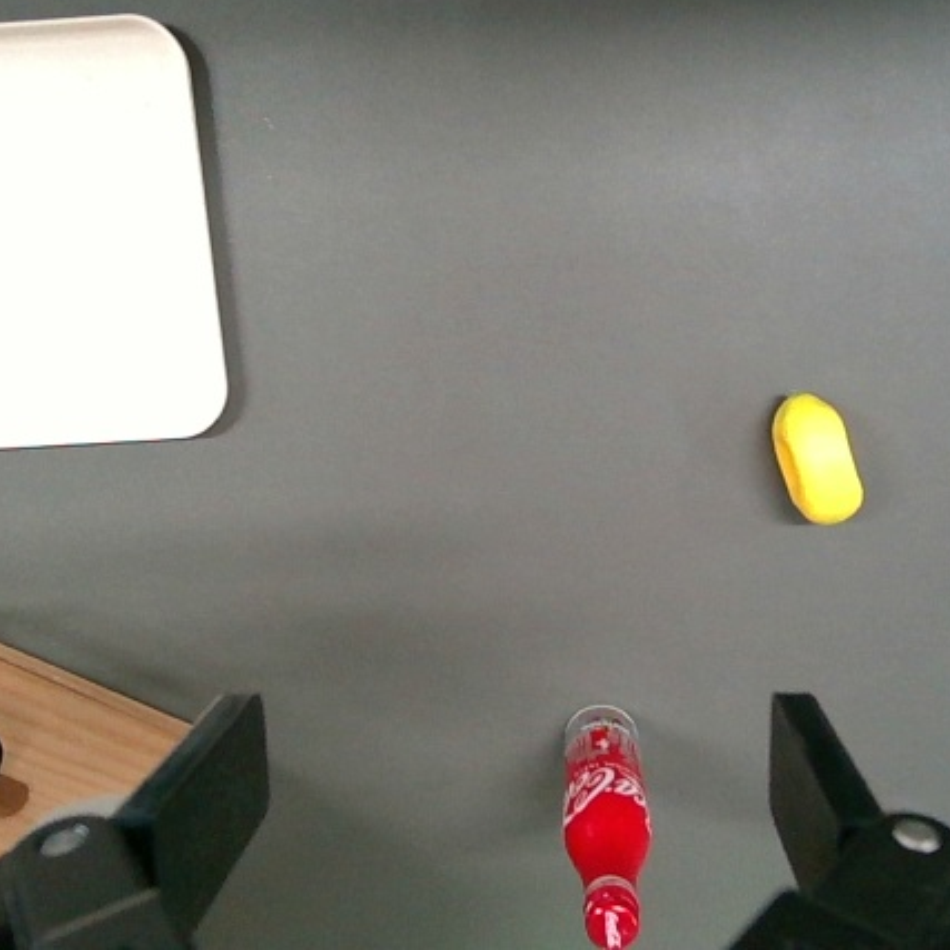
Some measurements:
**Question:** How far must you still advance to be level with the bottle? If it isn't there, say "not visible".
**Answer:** 0.305 meters

